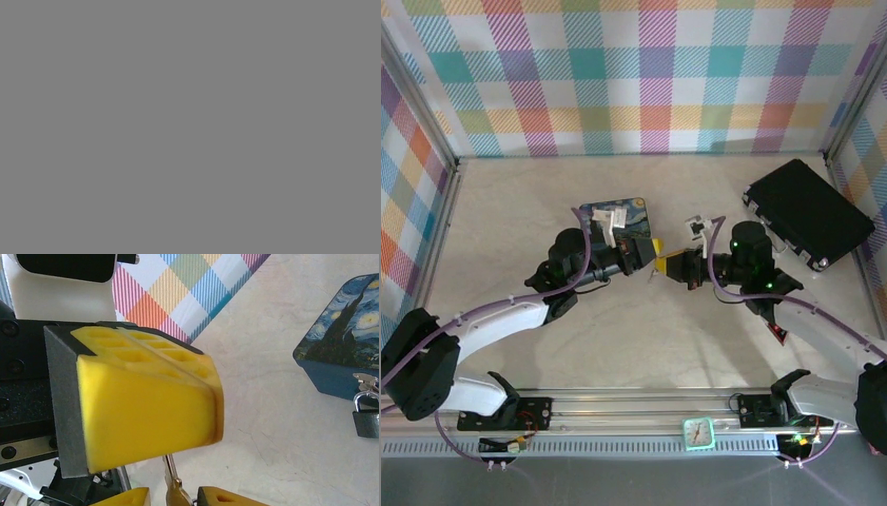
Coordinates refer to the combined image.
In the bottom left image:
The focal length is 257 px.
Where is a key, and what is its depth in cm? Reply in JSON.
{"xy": [176, 497], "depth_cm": 9.9}
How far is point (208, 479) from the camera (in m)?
0.39
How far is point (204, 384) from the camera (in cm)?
6.8
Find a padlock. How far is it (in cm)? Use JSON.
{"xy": [369, 418], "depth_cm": 25.6}
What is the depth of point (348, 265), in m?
0.44
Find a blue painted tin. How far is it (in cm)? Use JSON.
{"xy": [346, 345], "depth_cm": 26.4}
